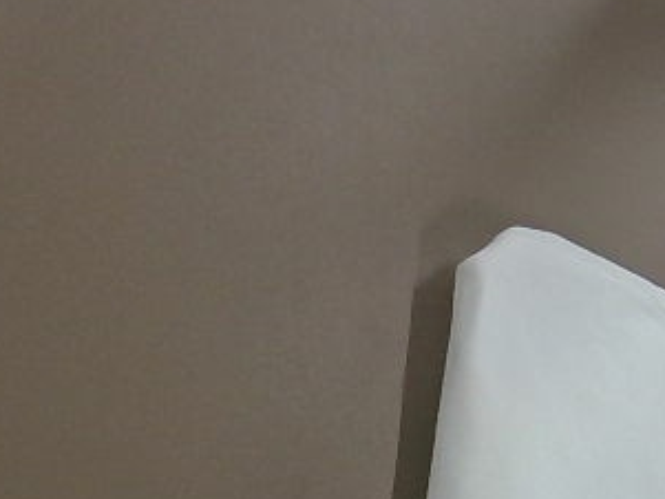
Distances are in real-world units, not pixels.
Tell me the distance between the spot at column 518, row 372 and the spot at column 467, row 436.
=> around 3.6 cm
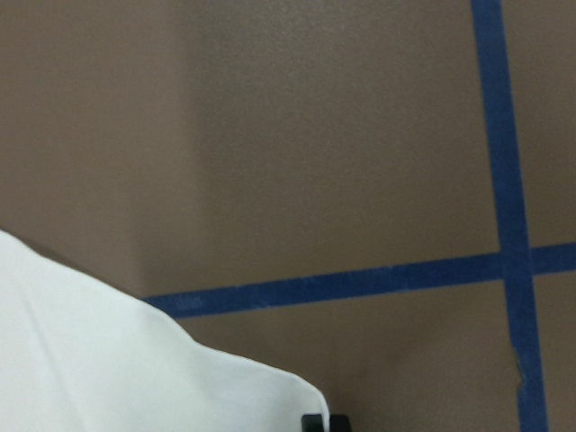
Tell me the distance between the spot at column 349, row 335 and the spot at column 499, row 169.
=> around 8.1 cm
